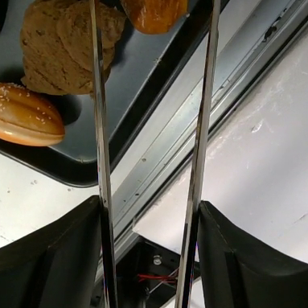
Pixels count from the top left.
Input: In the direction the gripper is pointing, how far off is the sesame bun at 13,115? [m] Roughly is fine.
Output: 0.11 m along the approach axis.
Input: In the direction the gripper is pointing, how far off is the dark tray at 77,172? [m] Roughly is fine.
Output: 0.12 m along the approach axis.
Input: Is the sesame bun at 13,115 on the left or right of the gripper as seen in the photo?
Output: Hmm, left.
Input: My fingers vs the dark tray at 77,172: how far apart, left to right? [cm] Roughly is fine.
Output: 8 cm left to line up with the dark tray at 77,172.
